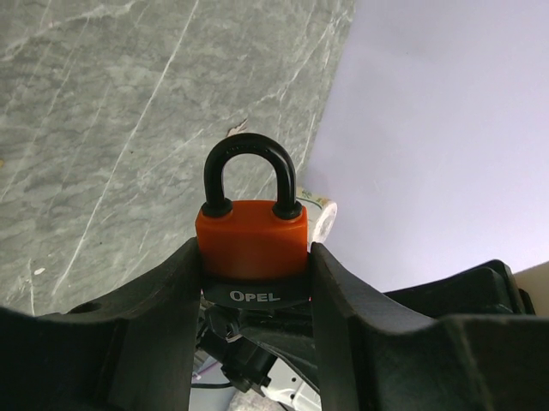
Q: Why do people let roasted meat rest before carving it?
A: Resting helps the meat hold on to its juices when it's cut.
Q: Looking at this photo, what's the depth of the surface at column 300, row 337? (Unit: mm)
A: 163
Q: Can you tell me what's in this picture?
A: Two dark gripper fingers hold up a padlock above a grey, marble-patterned surface, with a pale plain area to the right and some cables and hardware below.
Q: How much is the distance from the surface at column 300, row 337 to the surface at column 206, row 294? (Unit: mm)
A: 59
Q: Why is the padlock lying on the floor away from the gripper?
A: It isn't; the gripper is holding it.
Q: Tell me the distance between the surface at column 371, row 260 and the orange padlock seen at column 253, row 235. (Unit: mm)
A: 645
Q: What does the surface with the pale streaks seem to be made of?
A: It looks like grey marble or marble-patterned tile.
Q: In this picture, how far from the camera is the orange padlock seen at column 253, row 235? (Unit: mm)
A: 120
